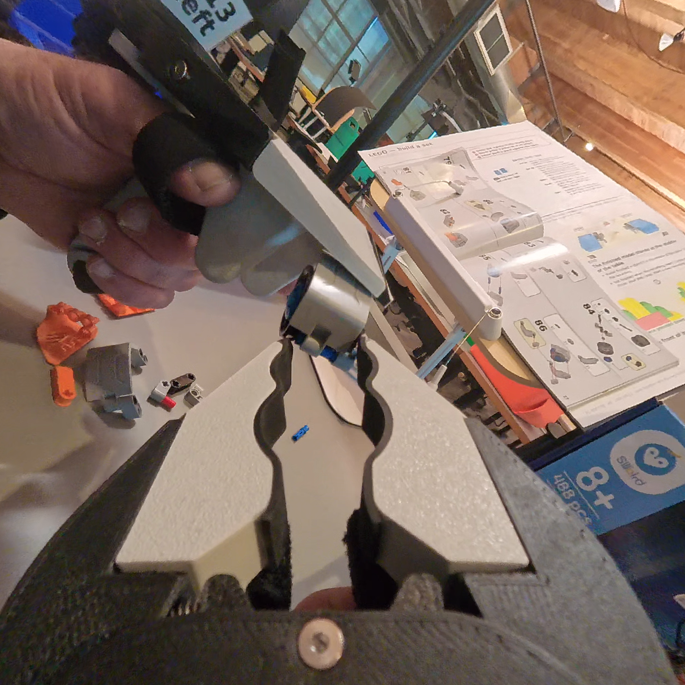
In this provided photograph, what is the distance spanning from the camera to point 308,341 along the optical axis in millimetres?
140

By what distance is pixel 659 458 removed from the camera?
277 millimetres

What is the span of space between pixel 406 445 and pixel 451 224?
40.1cm

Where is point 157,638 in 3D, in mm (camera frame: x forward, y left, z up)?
(45, 24, -38)

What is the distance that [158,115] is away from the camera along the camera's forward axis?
0.147 meters

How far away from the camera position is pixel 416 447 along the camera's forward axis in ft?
0.277

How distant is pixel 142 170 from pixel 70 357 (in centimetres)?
13.5

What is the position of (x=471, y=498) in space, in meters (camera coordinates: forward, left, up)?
(0.073, -0.025, -0.030)

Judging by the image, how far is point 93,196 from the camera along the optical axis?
185 millimetres

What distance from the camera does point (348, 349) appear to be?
5.67 inches

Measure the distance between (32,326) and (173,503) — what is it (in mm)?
211

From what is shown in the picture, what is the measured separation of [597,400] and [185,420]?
1.135 feet

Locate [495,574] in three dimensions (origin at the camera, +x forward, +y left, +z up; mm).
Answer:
(59, -25, -38)

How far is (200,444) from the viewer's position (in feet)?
0.269

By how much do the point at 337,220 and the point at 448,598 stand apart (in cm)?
12.2

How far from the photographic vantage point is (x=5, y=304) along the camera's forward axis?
212 mm

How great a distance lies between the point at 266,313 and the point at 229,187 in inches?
11.58

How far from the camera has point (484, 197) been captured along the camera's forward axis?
48.8cm
